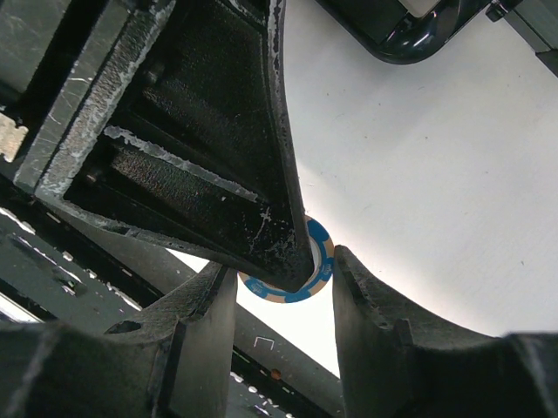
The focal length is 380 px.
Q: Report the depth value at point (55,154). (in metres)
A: 0.083 m from the camera.
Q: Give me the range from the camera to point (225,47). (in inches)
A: Depth: 3.6 in.
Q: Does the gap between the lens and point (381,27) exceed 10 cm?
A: Yes.
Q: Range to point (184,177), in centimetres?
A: Looks like 10.3 cm.
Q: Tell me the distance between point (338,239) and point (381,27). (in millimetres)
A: Straight line: 123 mm.
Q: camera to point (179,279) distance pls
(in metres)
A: Its depth is about 0.248 m.
